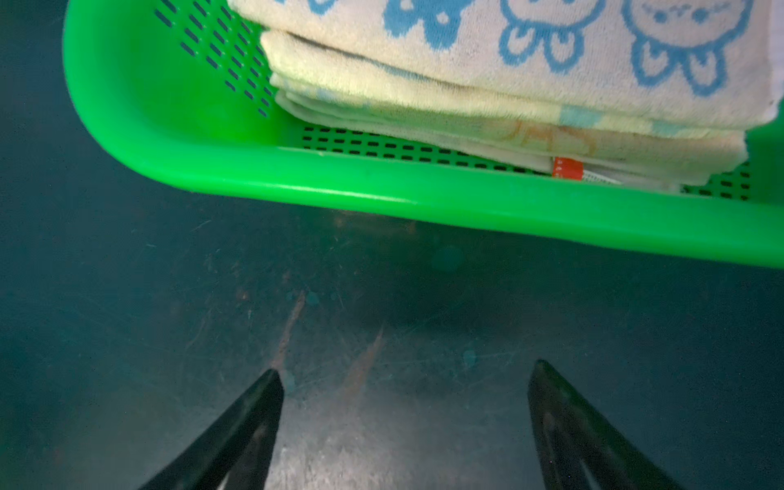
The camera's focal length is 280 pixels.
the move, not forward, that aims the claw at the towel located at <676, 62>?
Just 13.1 centimetres to the right and 9.4 centimetres up.
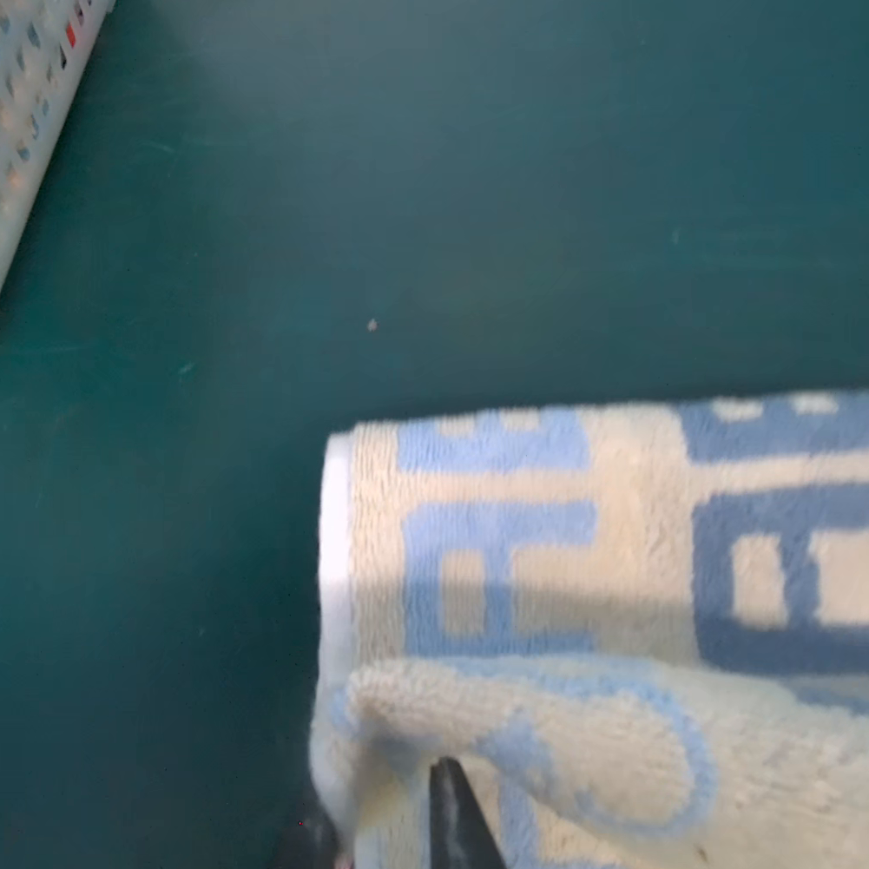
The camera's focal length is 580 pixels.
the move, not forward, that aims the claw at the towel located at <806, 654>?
Just 8.6 centimetres to the right and 0.3 centimetres up.
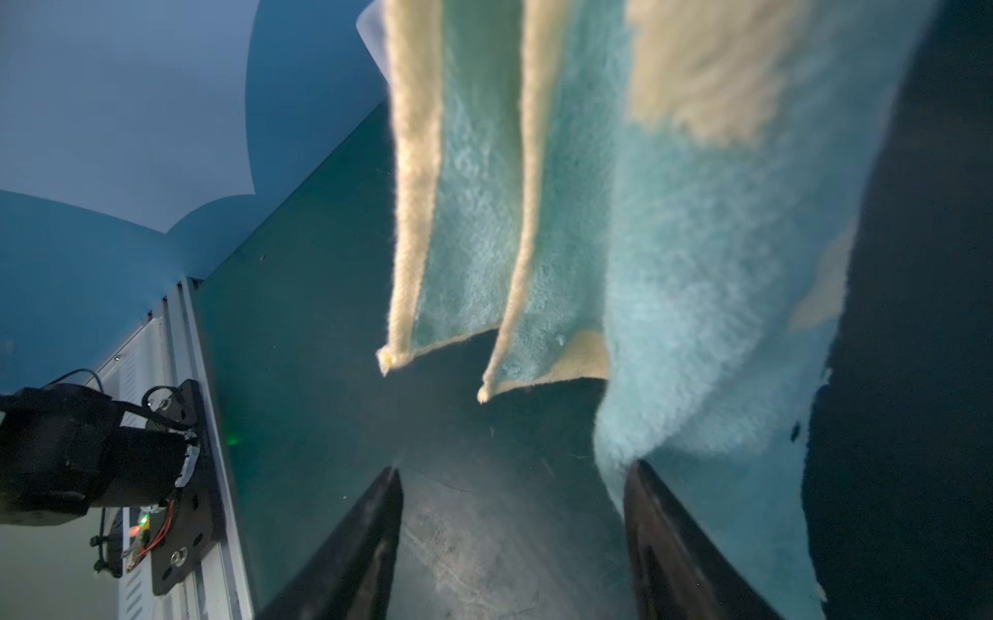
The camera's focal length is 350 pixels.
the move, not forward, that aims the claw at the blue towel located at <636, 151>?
Just 2.4 centimetres to the right and 8.0 centimetres up.
